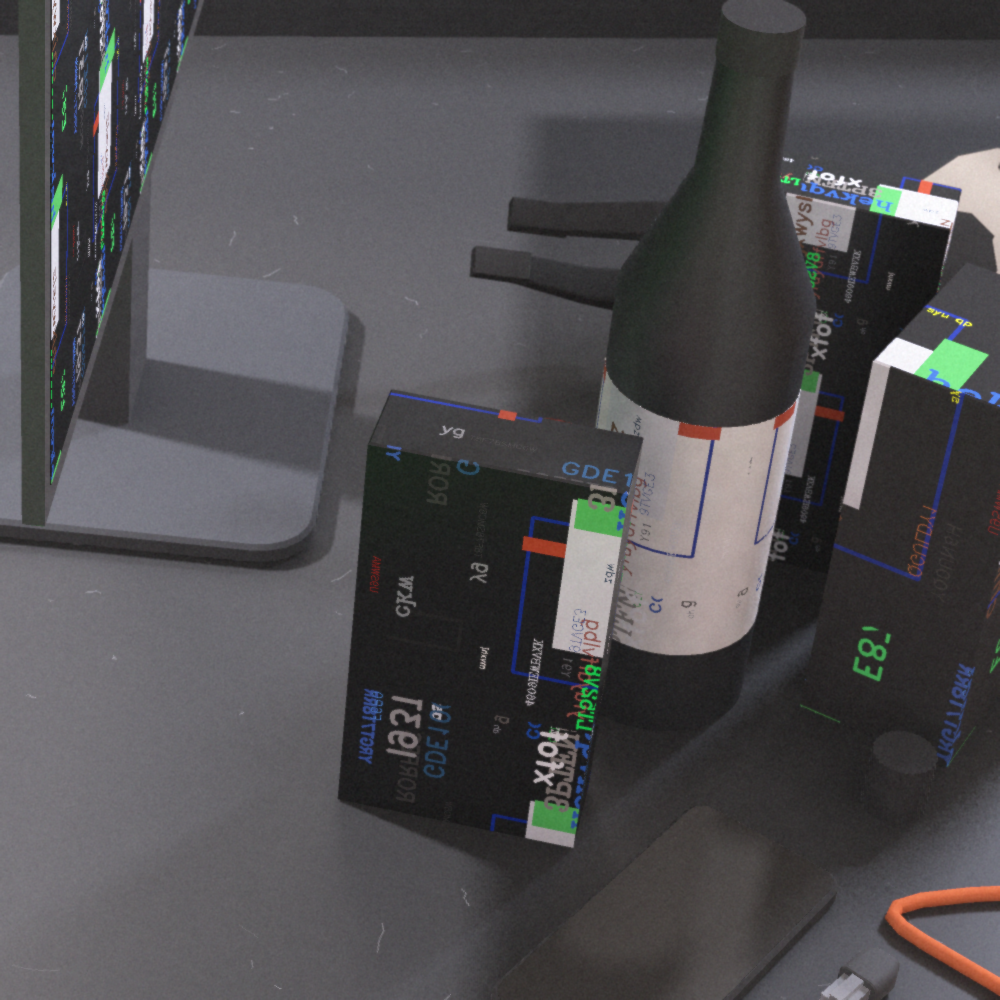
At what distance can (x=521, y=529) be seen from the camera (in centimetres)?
95.0

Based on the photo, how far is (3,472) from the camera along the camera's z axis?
3.855 feet

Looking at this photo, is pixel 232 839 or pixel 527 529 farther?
pixel 232 839

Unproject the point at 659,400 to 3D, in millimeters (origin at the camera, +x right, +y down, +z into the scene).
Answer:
(60, -37, 1005)

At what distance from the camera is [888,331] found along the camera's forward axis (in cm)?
111.5

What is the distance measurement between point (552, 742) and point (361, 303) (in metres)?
0.393

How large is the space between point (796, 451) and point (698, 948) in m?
0.262

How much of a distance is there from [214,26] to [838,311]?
569 millimetres

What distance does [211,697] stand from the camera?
1.082 metres

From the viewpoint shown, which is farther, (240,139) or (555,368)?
(240,139)

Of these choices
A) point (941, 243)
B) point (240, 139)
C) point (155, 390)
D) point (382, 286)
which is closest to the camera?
point (941, 243)

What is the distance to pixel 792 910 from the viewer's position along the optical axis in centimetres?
100.3

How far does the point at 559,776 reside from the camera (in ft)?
3.318

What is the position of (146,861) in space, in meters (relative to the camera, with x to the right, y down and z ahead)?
(-0.132, 0.135, 1.002)

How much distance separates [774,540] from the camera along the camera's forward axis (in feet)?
3.897

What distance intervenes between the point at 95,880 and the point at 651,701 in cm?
23.7

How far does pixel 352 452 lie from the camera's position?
1231 millimetres
